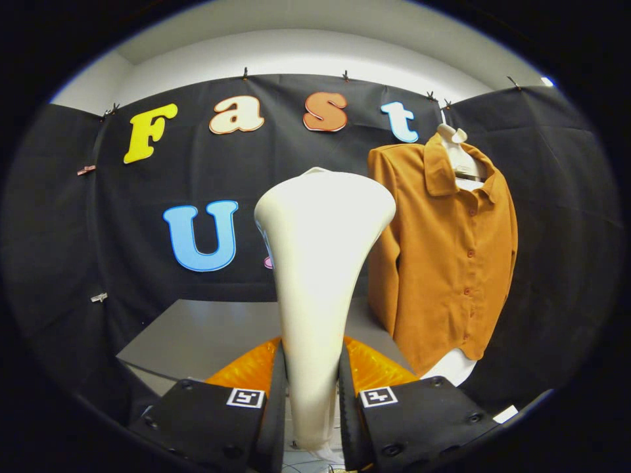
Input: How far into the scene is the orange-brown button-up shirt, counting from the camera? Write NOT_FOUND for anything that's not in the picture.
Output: 38.0 cm.
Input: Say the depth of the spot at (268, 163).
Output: 83.5 cm.
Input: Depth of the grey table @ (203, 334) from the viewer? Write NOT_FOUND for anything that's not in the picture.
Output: 37.6 cm.
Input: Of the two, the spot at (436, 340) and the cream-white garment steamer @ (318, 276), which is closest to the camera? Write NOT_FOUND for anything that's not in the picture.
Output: The cream-white garment steamer @ (318, 276).
